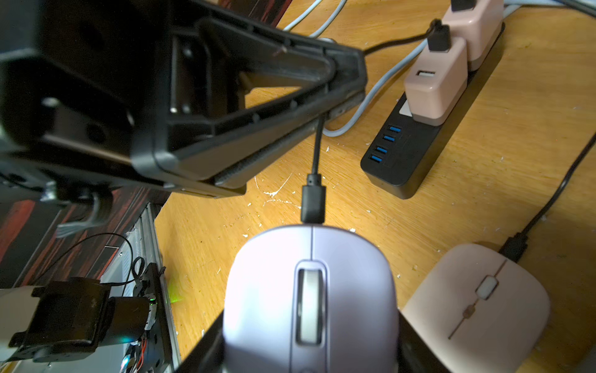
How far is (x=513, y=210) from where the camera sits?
150mm

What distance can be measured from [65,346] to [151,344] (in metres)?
0.099

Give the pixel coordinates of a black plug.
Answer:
(312,202)

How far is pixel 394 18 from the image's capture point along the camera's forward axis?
287 mm

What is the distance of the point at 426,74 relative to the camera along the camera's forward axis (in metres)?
0.153

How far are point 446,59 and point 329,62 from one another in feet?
0.397

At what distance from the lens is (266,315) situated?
6.4 cm

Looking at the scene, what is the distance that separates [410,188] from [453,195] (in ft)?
0.111

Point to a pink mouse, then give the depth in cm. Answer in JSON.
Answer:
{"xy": [477, 300], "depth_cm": 13.0}

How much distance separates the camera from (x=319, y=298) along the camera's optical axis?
6.4cm

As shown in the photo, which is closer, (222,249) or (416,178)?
(416,178)

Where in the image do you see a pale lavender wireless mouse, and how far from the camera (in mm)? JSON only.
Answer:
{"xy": [309, 290], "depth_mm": 64}

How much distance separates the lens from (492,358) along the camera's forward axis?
0.384ft

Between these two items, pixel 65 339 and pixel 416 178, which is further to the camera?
pixel 65 339

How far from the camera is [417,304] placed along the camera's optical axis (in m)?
0.148

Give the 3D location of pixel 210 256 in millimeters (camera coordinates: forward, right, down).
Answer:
(343, -150, 110)

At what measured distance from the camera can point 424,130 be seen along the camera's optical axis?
177 mm

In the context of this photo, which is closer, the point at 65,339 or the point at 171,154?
the point at 171,154

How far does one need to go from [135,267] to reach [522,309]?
561 mm

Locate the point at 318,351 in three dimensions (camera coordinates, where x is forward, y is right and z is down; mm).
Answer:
(60, 5, 45)
